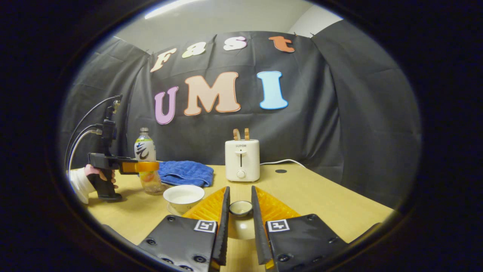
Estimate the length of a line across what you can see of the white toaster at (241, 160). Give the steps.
Real size ~ 13.4 cm
Edge pixels: (225, 161), (259, 160)
Apparent size = sqrt((259 - 225)**2 + (161 - 160)**2) = 34 px
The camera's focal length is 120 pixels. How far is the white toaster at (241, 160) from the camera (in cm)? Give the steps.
Depth = focal length * real size / apparent size = 120 * 13.4 / 34 = 47.3 cm
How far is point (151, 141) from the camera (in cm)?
28.9
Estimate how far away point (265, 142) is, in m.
0.753
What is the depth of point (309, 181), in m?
0.395
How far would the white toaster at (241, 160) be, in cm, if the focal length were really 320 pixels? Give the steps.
Depth = focal length * real size / apparent size = 320 * 13.4 / 34 = 126.1 cm
